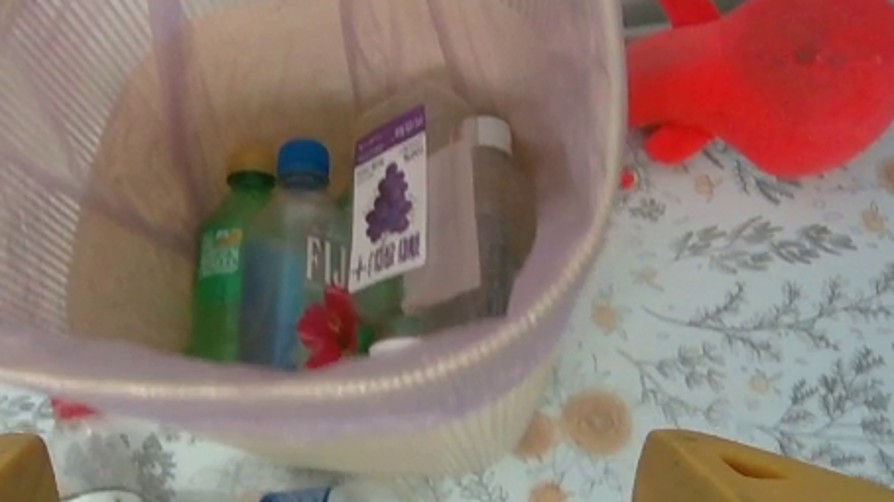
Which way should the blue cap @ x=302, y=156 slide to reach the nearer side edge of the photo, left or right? left
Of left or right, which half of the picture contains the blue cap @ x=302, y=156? left
